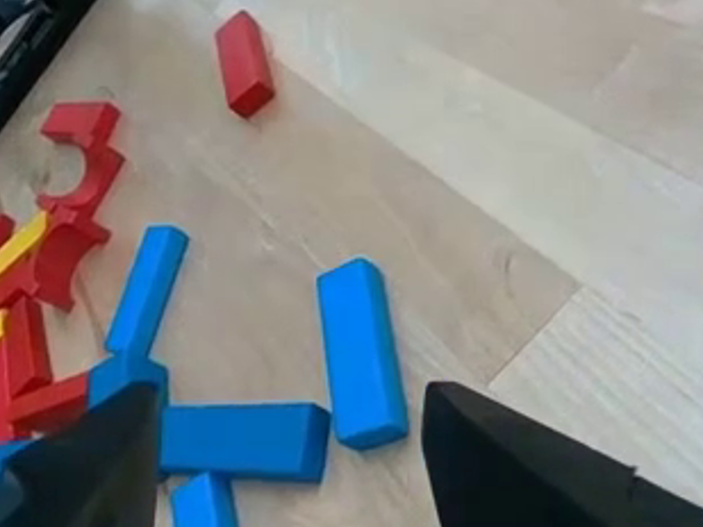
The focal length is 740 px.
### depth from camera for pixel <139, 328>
About 38.5cm.

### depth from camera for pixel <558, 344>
About 26.1cm.

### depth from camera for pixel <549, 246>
About 27.9cm.

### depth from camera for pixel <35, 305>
About 47.0cm.

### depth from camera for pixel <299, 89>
About 41.1cm.

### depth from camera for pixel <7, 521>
About 5.8cm.

